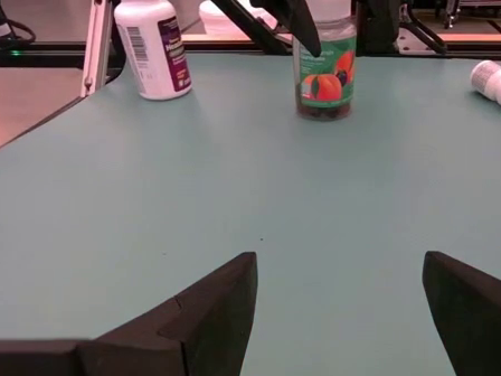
how to center the jaws on the white bottle near 144,17? left or right, up or down, how much
A) 179 mm right, then 107 mm down
B) 179 mm left, then 107 mm down
C) 179 mm left, then 107 mm up
D) 179 mm right, then 107 mm up
Answer:
C)
how to center the jaws on the purple label near 170,31? left or right, up or down, how much
A) 160 mm right, then 95 mm up
B) 160 mm left, then 95 mm down
C) 160 mm left, then 95 mm up
D) 160 mm right, then 95 mm down
Answer:
C)
How far ahead of the fingertips is the purple label near 170,31, measured along the gripper's pointing direction?
A) 204 mm
B) 348 mm
C) 592 mm
Answer:
B)
